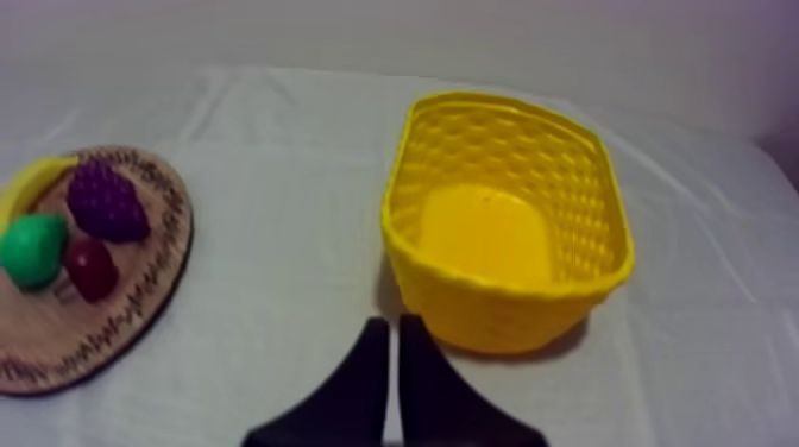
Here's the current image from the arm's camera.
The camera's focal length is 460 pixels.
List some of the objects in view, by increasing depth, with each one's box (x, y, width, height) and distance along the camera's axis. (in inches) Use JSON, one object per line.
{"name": "round wooden board", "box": [0, 146, 193, 249], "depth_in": 11.5}
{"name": "green toy fruit", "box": [0, 215, 68, 75], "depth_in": 11.9}
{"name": "red toy fruit", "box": [63, 239, 56, 64], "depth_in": 12.4}
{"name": "purple toy grapes", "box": [67, 160, 83, 83], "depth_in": 13.9}
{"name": "yellow toy banana", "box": [0, 157, 78, 81], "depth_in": 13.9}
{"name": "yellow basket", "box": [382, 93, 252, 260], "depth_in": 17.6}

